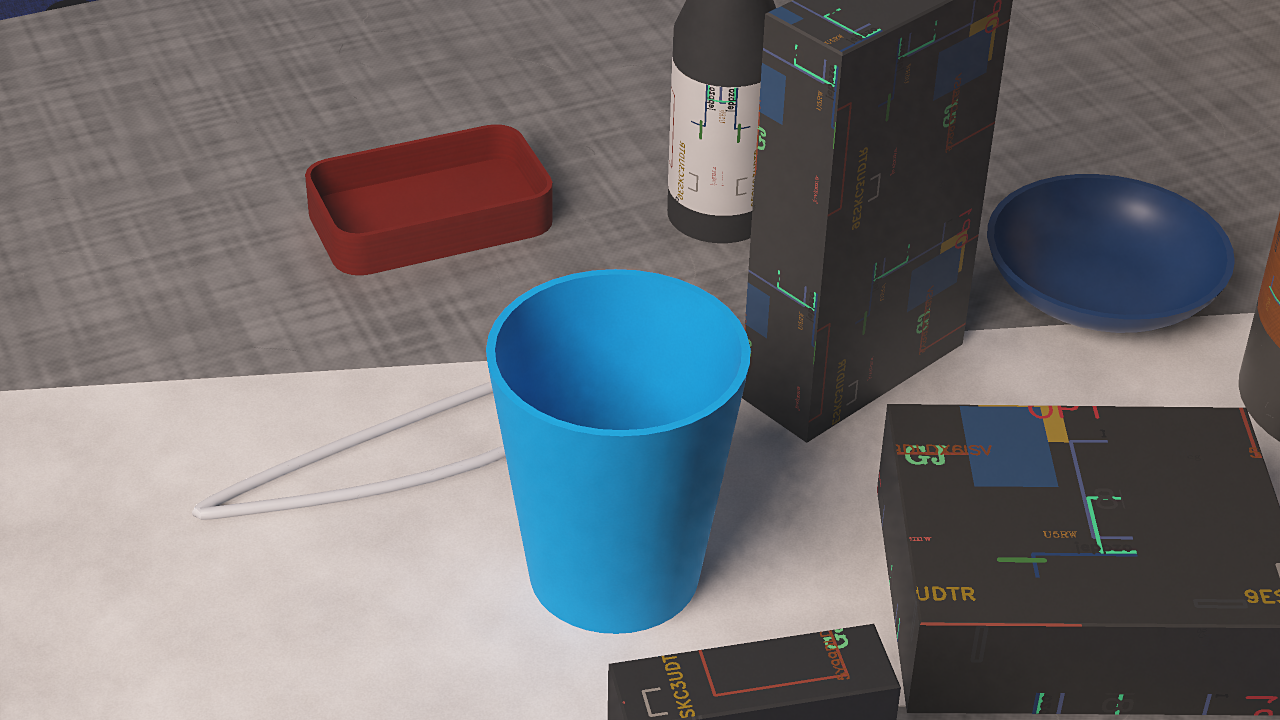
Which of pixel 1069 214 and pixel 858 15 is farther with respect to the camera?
pixel 1069 214

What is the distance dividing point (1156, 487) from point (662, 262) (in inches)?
10.26

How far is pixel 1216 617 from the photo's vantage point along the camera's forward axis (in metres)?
0.733

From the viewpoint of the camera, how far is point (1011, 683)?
74.7 cm

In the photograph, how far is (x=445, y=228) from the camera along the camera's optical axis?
94.5 centimetres

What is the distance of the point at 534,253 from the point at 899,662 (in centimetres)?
27.5

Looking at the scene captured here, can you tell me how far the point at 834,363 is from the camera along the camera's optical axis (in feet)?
2.782

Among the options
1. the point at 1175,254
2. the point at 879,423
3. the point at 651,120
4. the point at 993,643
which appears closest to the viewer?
the point at 993,643

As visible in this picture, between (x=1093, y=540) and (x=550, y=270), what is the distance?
0.951ft

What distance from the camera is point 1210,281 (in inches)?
36.48

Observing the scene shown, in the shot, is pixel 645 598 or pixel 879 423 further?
pixel 879 423

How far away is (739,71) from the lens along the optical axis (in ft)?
2.989

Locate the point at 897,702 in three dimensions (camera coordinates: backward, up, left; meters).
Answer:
(-0.669, -0.104, -0.078)

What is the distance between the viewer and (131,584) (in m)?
0.797

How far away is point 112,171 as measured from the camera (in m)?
1.000

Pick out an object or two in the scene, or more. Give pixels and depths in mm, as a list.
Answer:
- box (1081, 559): 753 mm
- tray (428, 199): 983 mm

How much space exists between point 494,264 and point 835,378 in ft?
0.579

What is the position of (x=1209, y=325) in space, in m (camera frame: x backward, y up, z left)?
(-0.928, 0.015, -0.240)
